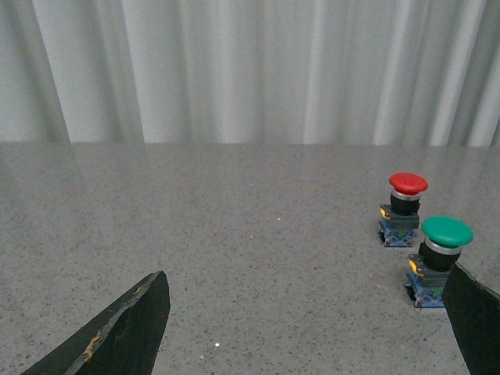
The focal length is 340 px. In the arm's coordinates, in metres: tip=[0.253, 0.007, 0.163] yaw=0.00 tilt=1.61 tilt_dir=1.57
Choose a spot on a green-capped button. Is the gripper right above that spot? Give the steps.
Green-capped button: pixel (448, 232)
Where the gripper would land: below the picture
Offset right in the picture ≈ 0.133 m
Offset up in the picture ≈ 0.145 m
Picture right, in the arm's axes = (cos(yaw), sin(yaw)) = (cos(0.00), sin(0.00)) = (1.000, 0.000)
Picture up, in the arm's axes = (-sin(yaw), cos(yaw)) = (0.000, 1.000)
Move = offset right * picture right + offset up * picture up = 0.133 * (1.000, 0.000) + 0.145 * (0.000, 1.000) = (0.133, 0.145) m
New position = tip + move = (0.253, 0.007) + (0.133, 0.145) = (0.386, 0.152) m
Distance to move = sqrt(0.133^2 + 0.145^2) = 0.197 m
Lined up (within 0.02 m)? 0.197 >= 0.02, so no
